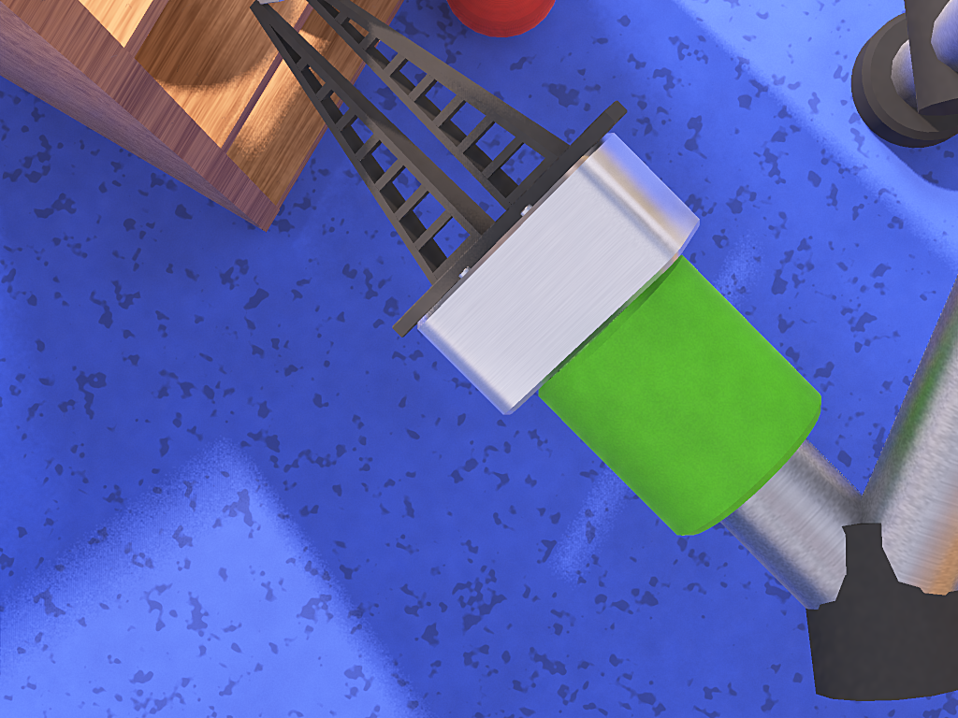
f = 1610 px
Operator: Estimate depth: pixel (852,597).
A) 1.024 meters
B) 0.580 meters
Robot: B)
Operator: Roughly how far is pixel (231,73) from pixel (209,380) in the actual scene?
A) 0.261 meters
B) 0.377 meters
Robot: A)
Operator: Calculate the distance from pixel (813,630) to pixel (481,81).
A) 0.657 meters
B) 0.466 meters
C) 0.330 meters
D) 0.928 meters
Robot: B)
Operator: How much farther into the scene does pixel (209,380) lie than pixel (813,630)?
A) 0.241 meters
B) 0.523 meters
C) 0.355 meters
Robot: C)
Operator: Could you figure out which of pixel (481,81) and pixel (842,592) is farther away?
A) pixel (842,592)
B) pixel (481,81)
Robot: B)
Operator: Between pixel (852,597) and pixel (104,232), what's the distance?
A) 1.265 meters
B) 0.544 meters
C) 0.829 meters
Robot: B)
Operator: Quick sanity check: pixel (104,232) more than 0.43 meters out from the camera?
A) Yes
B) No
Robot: A)
